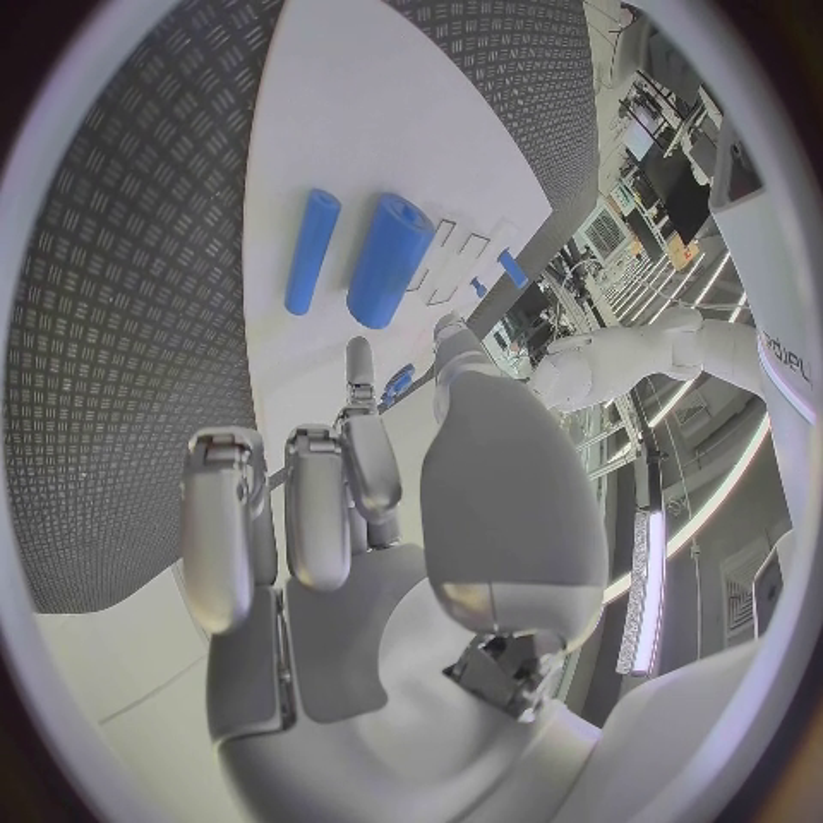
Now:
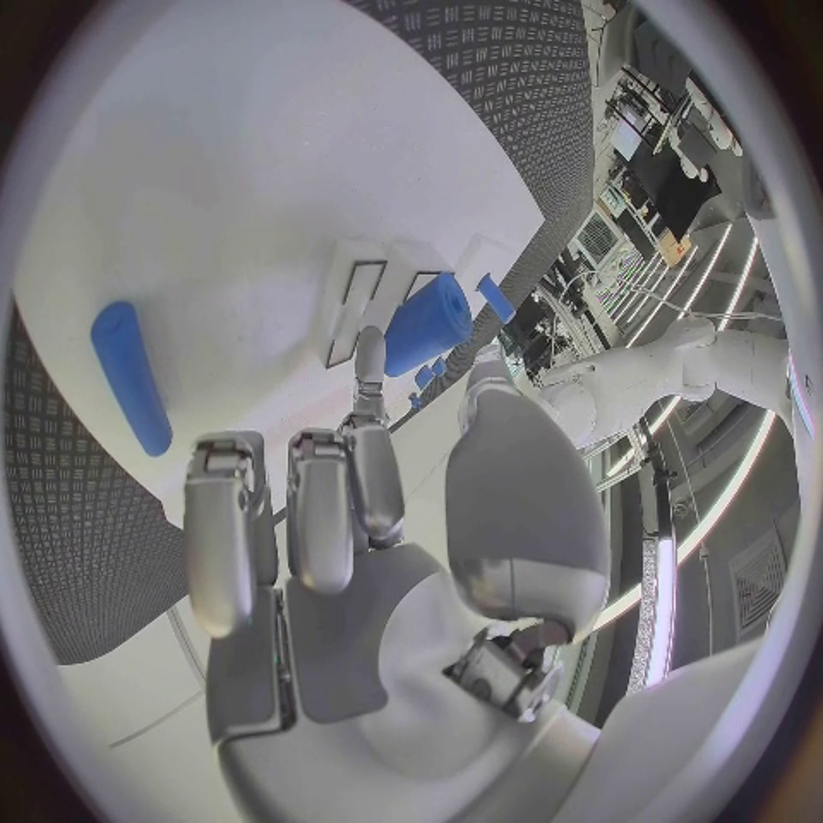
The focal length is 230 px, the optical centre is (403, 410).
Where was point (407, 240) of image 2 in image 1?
[462, 213]
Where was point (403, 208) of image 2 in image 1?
[464, 192]
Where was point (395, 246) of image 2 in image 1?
[455, 215]
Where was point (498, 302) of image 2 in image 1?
[514, 273]
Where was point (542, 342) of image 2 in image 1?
[546, 330]
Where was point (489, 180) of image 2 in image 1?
[514, 179]
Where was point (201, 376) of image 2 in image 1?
[328, 271]
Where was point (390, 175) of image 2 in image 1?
[462, 171]
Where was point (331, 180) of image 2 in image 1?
[436, 168]
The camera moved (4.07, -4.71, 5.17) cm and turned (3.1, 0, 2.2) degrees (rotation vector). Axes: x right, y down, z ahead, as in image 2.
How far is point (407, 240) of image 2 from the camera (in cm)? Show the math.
Same point in image 1: (462, 213)
Lens distortion: too large to triangulate
Depth ≈ 11.3 cm
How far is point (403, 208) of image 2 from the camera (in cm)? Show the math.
Same point in image 1: (464, 192)
Lens distortion: too large to triangulate
Depth ≈ 9.4 cm
